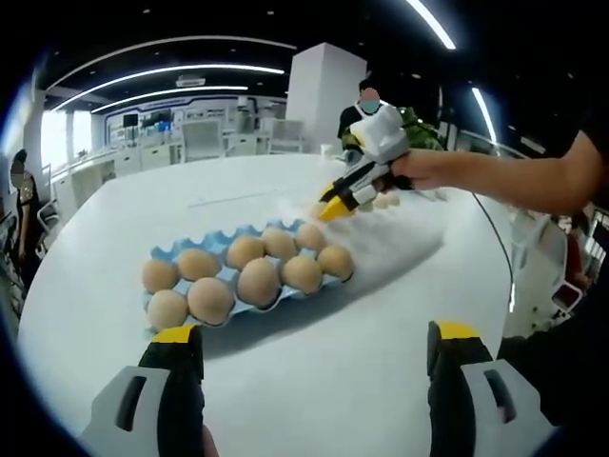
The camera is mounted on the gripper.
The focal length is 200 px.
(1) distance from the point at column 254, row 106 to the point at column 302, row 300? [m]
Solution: 6.006 m.
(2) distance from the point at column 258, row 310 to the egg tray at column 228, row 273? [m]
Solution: 0.050 m.
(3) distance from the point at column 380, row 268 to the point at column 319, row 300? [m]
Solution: 0.090 m.
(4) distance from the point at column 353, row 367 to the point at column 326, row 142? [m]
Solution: 3.432 m.
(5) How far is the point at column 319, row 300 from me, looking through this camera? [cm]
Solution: 22.4 cm.
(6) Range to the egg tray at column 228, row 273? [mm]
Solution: 188 mm.
